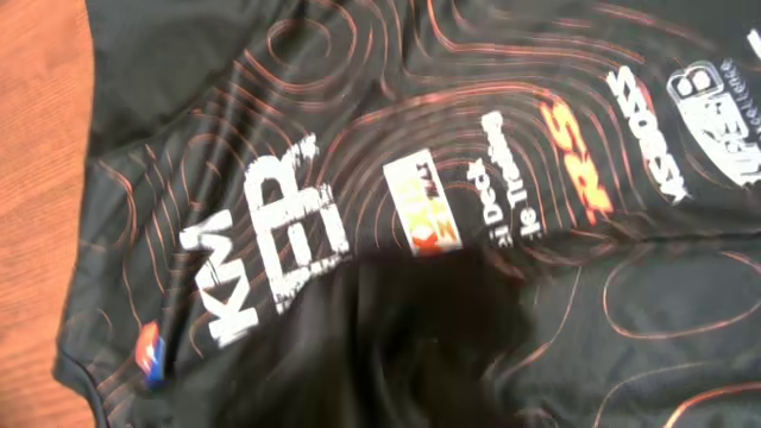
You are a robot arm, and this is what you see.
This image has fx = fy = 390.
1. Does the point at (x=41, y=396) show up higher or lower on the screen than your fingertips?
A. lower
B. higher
A
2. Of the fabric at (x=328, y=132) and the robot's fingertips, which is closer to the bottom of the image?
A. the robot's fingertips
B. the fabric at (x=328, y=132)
A
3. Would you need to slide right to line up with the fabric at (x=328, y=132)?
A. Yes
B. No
B
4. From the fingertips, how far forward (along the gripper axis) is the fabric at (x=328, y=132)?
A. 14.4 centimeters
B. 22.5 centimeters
A
